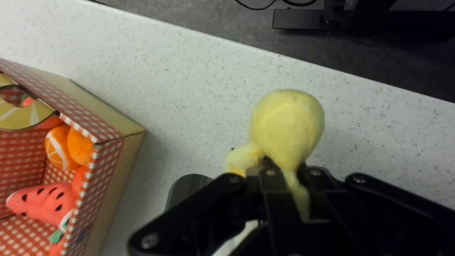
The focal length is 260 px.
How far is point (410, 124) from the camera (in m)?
0.22
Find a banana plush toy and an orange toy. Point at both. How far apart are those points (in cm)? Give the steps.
Banana plush toy: pixel (286, 126), depth ≈ 15.0 cm
Orange toy: pixel (55, 140), depth ≈ 29.5 cm
Difference across the image ≈ 22.9 cm
Depth difference = 29.5 - 15.0 = 14.5 cm
Total distance = √(difference across the image² + depth difference²) = √(22.9² + 14.5²) = 27.1 cm
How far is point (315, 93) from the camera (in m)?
0.24
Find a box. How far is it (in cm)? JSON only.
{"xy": [116, 134], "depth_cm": 24.3}
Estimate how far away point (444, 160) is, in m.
0.22
